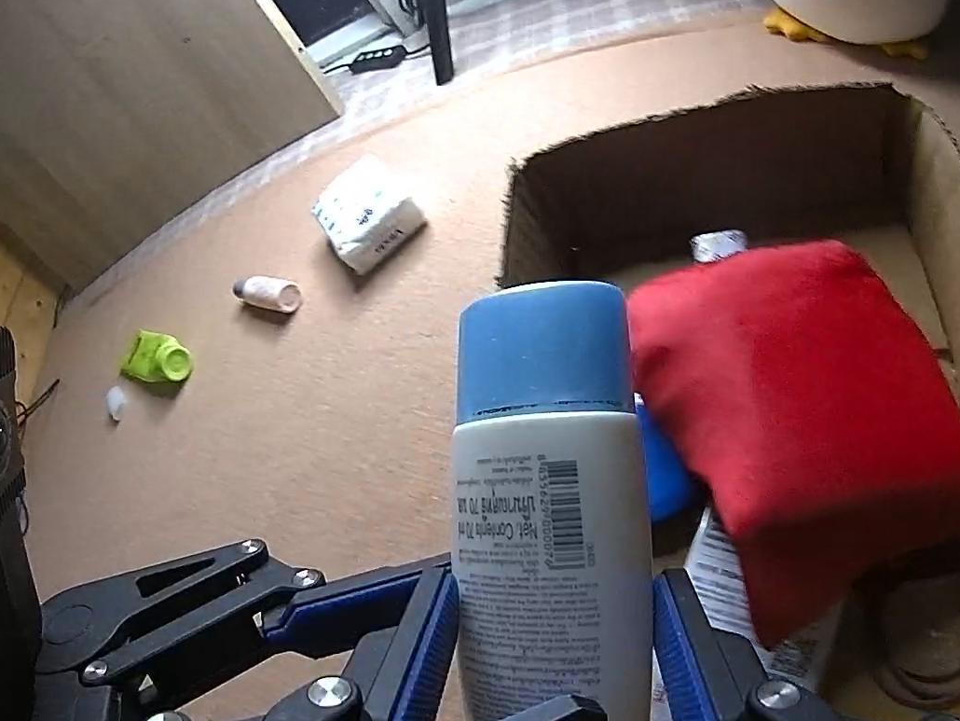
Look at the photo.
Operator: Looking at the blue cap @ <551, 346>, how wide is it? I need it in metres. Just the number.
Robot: 0.037
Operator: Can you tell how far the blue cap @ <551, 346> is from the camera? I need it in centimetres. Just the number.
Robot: 11.6
